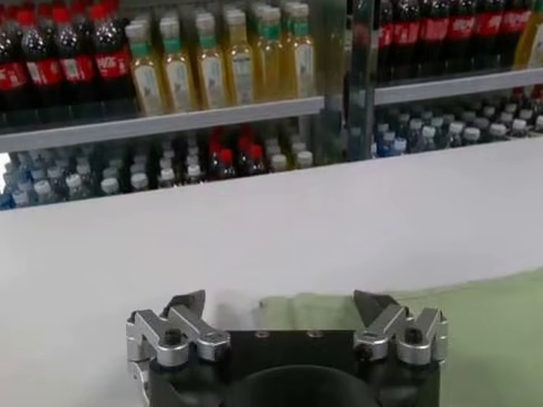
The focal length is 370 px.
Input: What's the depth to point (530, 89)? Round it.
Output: 119 centimeters.
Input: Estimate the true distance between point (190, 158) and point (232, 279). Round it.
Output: 77 centimeters.
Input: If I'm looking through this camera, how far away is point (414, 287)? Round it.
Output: 24 centimeters.
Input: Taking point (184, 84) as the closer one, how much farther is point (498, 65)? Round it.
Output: 15 centimeters.
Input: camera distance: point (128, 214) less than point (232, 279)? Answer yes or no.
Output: No.
